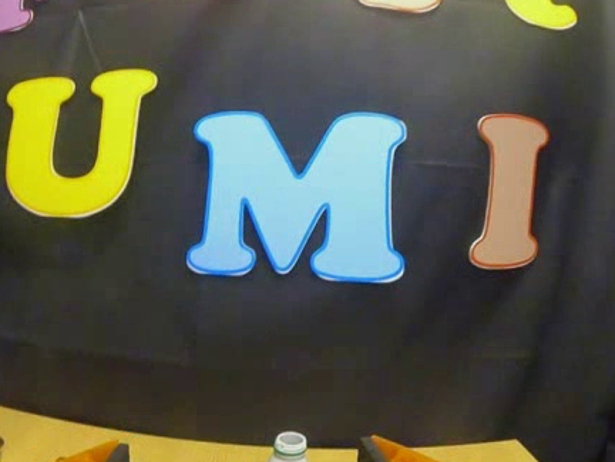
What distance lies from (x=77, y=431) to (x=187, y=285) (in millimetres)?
374

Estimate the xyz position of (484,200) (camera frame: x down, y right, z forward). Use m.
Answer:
(-0.059, 0.285, 0.712)

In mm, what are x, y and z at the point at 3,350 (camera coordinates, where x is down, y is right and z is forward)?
(244, -552, 697)

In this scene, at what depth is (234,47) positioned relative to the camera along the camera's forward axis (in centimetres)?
68.9

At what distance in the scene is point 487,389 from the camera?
2.409 ft

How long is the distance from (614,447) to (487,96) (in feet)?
2.684

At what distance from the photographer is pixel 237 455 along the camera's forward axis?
27.10 inches

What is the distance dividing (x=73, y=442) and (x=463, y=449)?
694mm

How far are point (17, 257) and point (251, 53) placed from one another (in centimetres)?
55.4

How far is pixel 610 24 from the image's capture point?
69.5cm

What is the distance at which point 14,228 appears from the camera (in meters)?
0.689

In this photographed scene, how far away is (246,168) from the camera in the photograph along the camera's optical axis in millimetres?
695

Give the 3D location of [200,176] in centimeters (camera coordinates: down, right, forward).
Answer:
(-9.8, -16.2, 69.7)

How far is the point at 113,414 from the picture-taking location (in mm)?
713

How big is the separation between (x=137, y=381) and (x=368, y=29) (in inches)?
30.34

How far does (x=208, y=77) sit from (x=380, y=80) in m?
0.269

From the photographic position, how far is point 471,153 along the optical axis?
0.707 m

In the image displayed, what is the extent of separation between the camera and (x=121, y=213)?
696 mm
